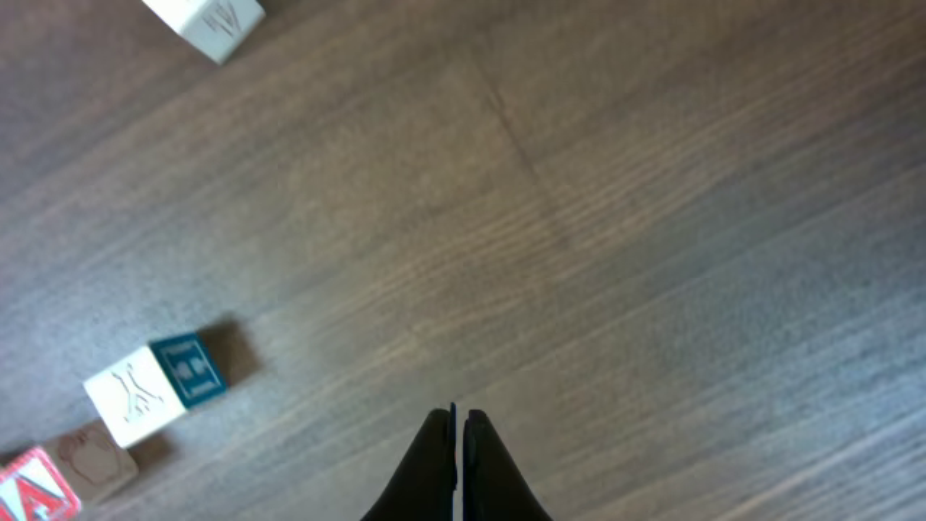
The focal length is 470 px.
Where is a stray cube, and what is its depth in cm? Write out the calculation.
Pixel: (162, 381)
Opposite edges: (135, 352), (174, 418)
Span in pixels = sqrt((174 - 135)**2 + (418 - 352)**2) = 77 px
True span ~ 2.8 cm
Depth = focal length * true span / span in pixels = 470 * 2.8 / 77 = 17.1 cm
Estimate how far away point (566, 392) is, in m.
0.195
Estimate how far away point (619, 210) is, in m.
0.193
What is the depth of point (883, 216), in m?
0.189
